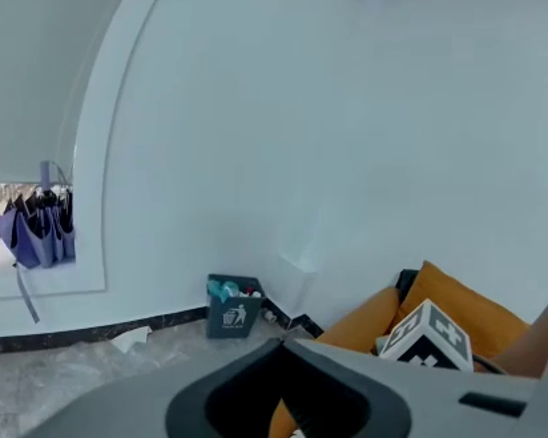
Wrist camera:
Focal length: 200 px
Measured from the camera, the closer of the bin at (x=233, y=304) and the surface at (x=117, y=125) is the surface at (x=117, y=125).
The camera's distance to the surface at (x=334, y=274) is greater than its distance to the surface at (x=226, y=148) by 8.4 inches.
From the viewpoint of this photo, the surface at (x=127, y=341) is 27.2 inches away.
In this photo, of the surface at (x=290, y=189) and the surface at (x=418, y=153), the one closer to the camera is the surface at (x=418, y=153).
The 3D distance between the surface at (x=226, y=148) and the bin at (x=233, y=304) comes to 27.6 inches.
The surface at (x=153, y=362) sits 25.8 inches from the camera.
The estimated distance from the surface at (x=418, y=153) to the surface at (x=334, y=274) is 29.5 inches.
